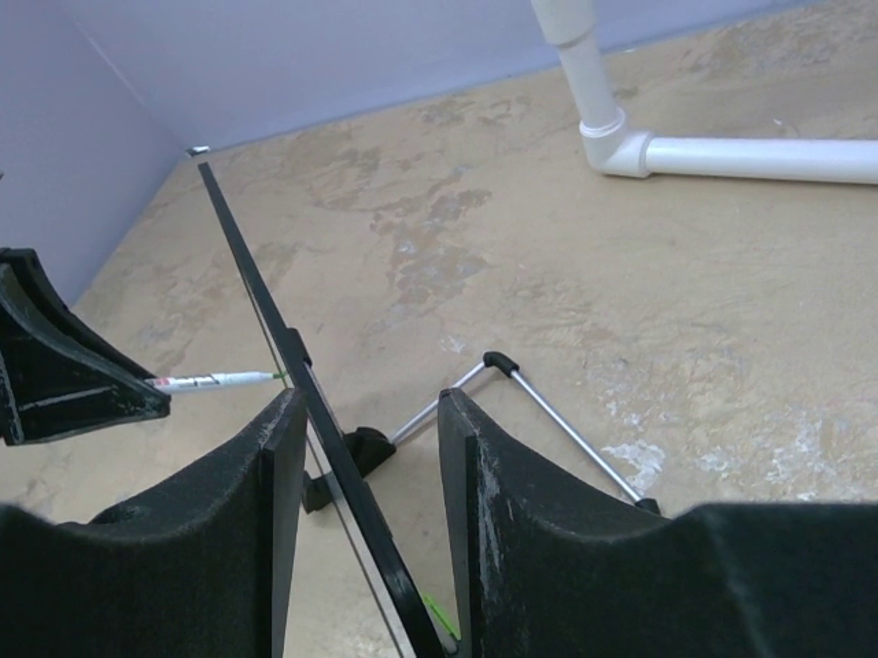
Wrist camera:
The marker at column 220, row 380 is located 23.9 cm from the end effector's fingertips.
